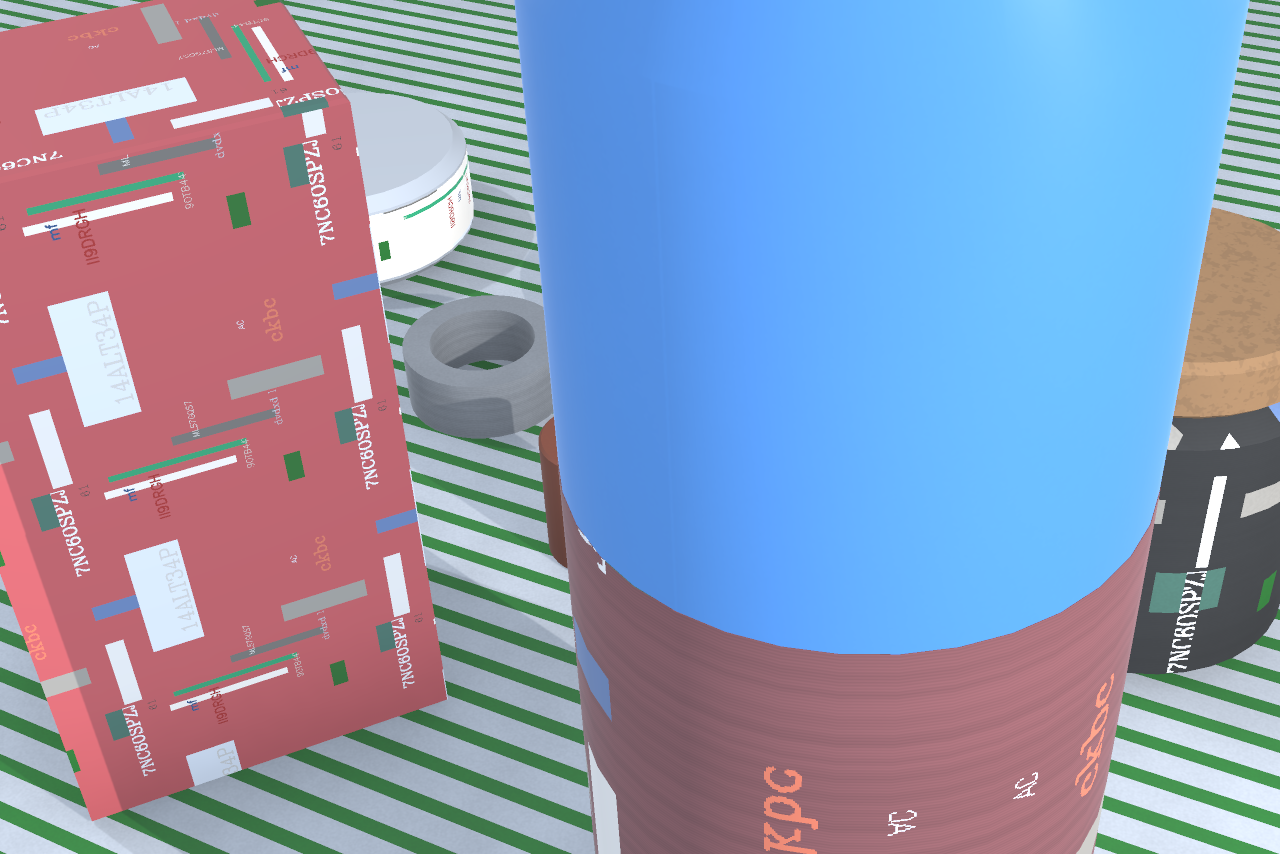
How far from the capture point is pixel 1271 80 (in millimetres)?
668

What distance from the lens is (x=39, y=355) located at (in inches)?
13.01

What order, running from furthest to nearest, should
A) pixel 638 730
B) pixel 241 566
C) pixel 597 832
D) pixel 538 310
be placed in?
pixel 538 310 → pixel 241 566 → pixel 597 832 → pixel 638 730

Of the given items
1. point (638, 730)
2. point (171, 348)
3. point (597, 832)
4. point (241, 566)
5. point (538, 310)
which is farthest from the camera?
point (538, 310)

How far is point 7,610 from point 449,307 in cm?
15.8

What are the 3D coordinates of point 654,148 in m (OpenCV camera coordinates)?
(0.002, -0.030, 0.186)

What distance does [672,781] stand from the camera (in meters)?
0.252

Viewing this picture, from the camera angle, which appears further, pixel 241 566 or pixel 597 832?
pixel 241 566

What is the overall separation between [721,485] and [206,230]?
158 mm

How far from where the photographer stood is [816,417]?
0.199 m

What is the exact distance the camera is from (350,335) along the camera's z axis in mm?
357

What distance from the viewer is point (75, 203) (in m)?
0.316

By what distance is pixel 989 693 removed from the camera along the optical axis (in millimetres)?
228

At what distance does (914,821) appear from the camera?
241 mm

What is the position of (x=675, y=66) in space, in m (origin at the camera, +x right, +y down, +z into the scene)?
(0.004, -0.038, 0.180)

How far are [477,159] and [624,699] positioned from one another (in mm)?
424

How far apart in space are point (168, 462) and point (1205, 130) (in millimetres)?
232

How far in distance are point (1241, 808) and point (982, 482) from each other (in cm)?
22.5

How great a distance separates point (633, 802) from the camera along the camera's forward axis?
26.5 cm

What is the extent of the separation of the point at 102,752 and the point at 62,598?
4.7 cm

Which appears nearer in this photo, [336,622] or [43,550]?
[43,550]

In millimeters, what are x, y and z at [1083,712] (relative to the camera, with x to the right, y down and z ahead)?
(63, 41, 245)

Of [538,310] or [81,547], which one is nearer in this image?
[81,547]
